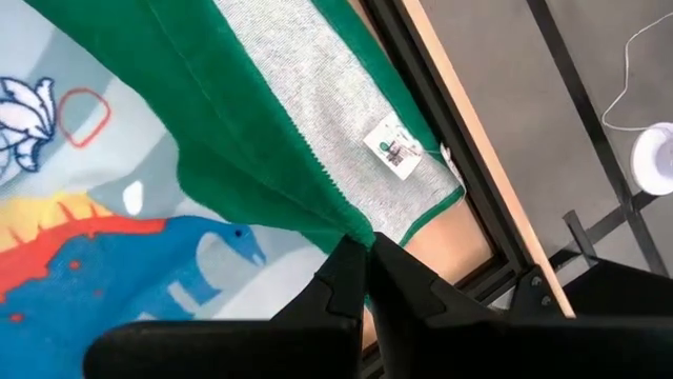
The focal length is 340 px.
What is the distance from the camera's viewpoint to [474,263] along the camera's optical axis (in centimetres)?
28.8

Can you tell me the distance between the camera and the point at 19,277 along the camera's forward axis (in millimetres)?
217

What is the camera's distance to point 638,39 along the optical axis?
1.316 m

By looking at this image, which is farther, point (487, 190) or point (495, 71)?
point (495, 71)

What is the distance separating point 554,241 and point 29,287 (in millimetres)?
1537

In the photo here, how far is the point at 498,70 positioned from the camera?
1201 millimetres

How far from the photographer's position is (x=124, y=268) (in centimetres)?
23.0

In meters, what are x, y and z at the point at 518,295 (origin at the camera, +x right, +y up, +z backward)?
(0.148, -0.084, -0.273)

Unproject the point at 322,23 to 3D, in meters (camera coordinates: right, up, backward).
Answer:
(-0.010, 0.122, -0.248)

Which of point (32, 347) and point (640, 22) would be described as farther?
point (640, 22)

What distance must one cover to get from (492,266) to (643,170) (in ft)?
5.103

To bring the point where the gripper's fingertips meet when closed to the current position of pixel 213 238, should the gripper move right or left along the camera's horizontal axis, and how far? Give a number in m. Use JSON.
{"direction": "left", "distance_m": 0.098}

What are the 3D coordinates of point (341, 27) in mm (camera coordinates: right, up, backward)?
(4, 119, -249)

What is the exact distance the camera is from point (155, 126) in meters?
0.229

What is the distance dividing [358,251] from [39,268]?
0.793 ft

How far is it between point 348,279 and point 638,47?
181.2 centimetres

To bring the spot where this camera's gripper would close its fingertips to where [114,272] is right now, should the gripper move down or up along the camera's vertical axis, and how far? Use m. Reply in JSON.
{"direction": "down", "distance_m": 0.036}

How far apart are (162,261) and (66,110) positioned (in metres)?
0.115

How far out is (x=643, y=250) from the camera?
1414 millimetres

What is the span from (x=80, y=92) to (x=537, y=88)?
4.602ft

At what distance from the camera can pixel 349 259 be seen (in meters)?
0.082

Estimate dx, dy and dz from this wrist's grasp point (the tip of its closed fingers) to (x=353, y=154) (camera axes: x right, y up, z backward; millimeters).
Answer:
(3, 46, -151)

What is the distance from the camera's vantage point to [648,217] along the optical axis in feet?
4.610

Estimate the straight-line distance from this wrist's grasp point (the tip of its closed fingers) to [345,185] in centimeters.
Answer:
15.3

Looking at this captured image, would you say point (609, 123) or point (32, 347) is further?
point (609, 123)
